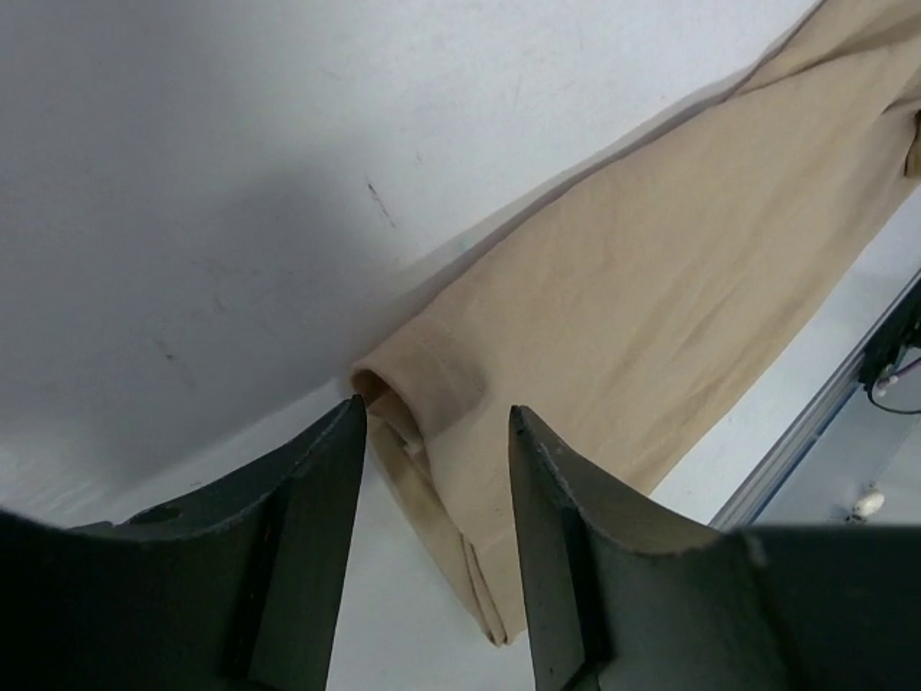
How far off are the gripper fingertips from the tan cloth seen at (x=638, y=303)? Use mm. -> ~135 mm
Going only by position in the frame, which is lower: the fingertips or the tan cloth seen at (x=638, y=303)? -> the fingertips
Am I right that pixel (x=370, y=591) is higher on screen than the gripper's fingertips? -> no
